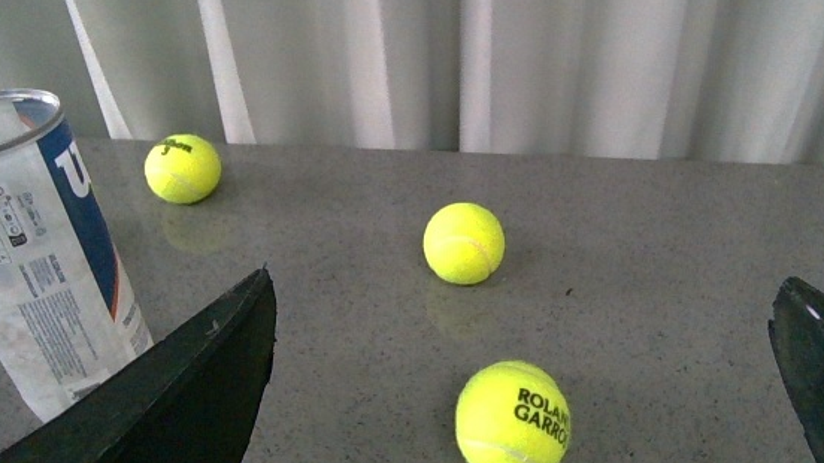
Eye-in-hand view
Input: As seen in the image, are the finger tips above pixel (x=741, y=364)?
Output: Yes.
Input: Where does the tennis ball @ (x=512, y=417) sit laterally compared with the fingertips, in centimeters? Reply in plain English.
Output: Laterally, the tennis ball @ (x=512, y=417) lies away from the gripper tips by 1.8cm to the right.
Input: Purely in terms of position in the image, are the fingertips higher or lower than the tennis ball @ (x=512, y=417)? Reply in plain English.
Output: In the image, the fingertips appear higher than the tennis ball @ (x=512, y=417).
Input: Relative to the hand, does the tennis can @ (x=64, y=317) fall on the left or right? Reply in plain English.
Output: The tennis can @ (x=64, y=317) is positioned to the gripper's left.
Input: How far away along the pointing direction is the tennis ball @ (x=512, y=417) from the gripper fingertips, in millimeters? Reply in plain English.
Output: The remaining forward travel before the fingers are even with the tennis ball @ (x=512, y=417) is 137mm.
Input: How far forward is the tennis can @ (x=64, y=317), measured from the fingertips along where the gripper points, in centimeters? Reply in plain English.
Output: The remaining forward travel before the fingers are even with the tennis can @ (x=64, y=317) is 15.7cm.
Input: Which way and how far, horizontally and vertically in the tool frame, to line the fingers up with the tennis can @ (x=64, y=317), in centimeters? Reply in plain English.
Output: The in-plane displacement from the gripper axis to the tennis can @ (x=64, y=317) amounts to 22.6cm to the left and 16.6cm down.
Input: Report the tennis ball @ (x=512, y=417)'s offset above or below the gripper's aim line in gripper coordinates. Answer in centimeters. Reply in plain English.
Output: The up/down offset of the tennis ball @ (x=512, y=417) from the tool axis, in the gripper's frame, is 22.0cm down.
